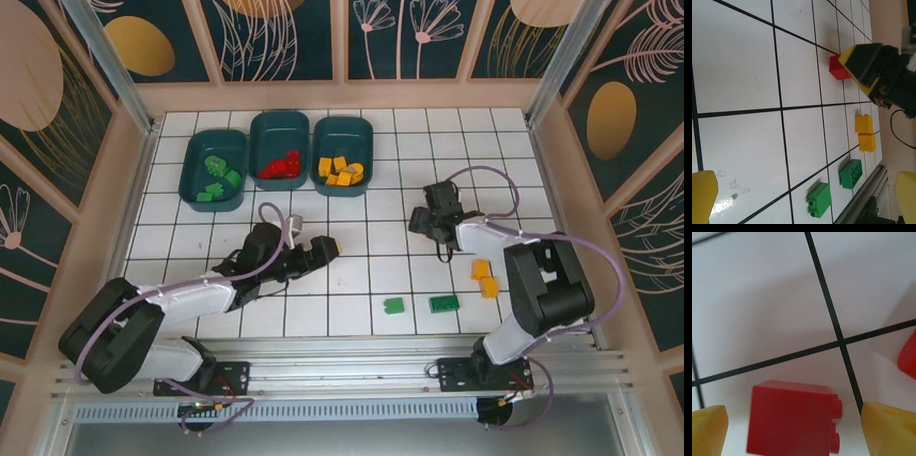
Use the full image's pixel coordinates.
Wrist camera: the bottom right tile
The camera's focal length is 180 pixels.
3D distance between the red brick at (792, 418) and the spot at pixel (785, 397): 0.010 meters
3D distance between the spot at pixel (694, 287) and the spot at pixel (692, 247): 0.032 meters
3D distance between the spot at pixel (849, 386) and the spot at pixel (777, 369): 0.046 meters
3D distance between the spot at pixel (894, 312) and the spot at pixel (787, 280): 0.071 meters
